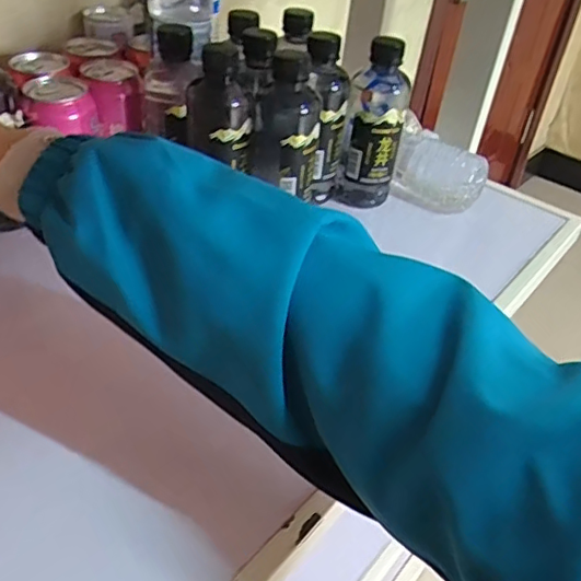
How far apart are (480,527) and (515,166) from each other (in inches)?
109.78

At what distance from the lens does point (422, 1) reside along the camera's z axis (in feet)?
4.405

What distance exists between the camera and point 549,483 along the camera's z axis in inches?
8.42

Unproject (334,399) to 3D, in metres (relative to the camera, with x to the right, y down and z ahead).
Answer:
(0.020, 0.049, 0.275)

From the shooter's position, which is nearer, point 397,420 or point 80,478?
point 397,420

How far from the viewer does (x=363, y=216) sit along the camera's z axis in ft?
2.238

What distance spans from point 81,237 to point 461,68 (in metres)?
0.553

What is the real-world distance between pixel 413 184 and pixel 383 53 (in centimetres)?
14.9

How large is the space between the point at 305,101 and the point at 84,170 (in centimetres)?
27.4

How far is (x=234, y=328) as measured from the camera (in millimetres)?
291

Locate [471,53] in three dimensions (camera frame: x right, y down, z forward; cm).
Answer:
(20.5, -27.0, 69.8)

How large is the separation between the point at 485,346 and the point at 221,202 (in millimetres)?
140

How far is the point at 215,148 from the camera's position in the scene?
1.779 ft

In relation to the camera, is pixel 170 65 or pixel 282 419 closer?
pixel 282 419

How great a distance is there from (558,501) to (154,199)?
0.719 ft

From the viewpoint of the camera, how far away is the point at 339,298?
0.279m

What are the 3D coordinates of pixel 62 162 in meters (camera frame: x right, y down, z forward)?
(-0.123, -0.069, 0.333)

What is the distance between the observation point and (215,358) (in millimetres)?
300

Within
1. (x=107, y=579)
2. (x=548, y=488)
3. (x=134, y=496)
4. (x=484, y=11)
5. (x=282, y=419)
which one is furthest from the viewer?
(x=484, y=11)

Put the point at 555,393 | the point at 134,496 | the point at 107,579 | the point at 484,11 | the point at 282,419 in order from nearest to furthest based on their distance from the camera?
the point at 555,393 → the point at 282,419 → the point at 107,579 → the point at 134,496 → the point at 484,11

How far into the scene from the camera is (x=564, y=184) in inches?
106.44

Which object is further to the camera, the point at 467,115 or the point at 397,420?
the point at 467,115

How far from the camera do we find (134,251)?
0.308 metres
